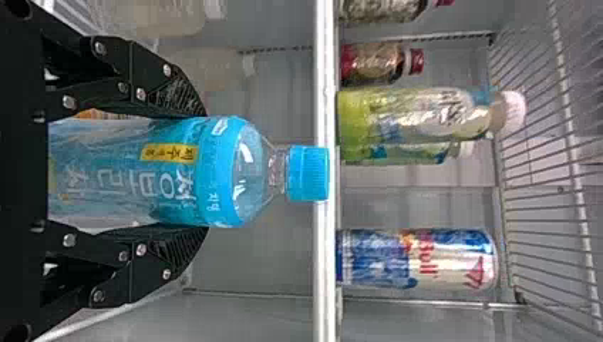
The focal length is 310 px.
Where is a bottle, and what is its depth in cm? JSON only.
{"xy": [194, 171], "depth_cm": 15.3}
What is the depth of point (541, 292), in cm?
45.6
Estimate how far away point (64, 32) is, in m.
0.102
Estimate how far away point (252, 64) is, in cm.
48.0
